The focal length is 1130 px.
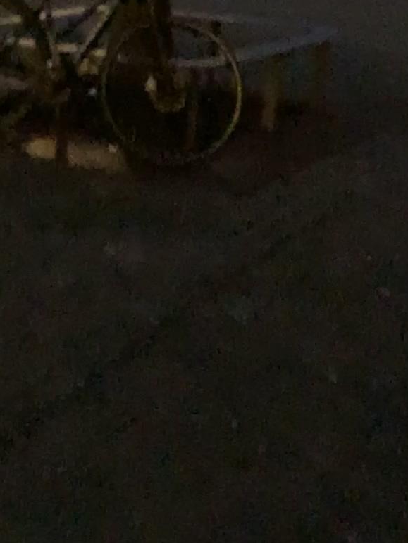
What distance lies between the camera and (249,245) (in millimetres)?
4117

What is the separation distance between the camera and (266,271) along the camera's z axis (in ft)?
12.7

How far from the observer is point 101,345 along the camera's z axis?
3.21m

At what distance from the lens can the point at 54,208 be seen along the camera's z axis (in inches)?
172

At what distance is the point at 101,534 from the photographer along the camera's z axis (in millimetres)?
2341

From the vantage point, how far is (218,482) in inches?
101

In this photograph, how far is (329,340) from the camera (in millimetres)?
3354

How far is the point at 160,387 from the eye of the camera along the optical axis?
2.99m
